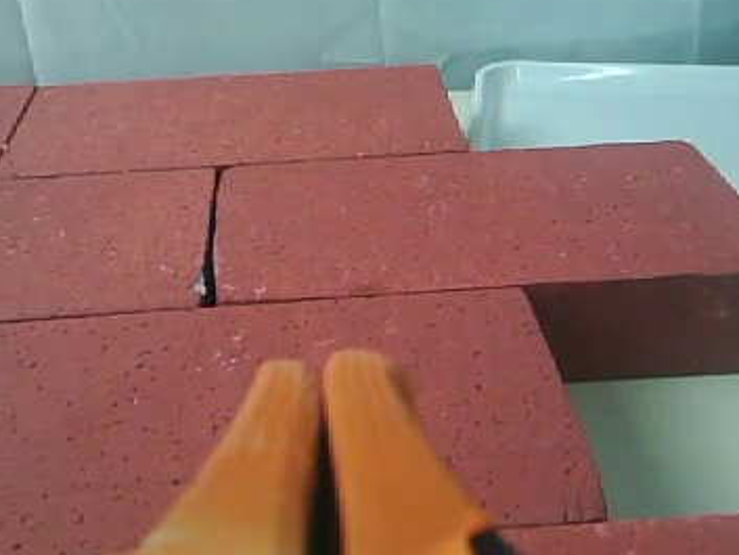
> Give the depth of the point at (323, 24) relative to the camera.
0.699 m.
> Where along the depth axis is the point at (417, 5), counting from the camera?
0.696 m.
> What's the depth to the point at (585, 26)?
0.712 m.
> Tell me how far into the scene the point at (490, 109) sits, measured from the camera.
0.669 m.
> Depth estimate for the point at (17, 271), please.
0.430 m.
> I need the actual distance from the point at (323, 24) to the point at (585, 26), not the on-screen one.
0.183 m.
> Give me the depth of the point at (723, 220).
0.455 m.
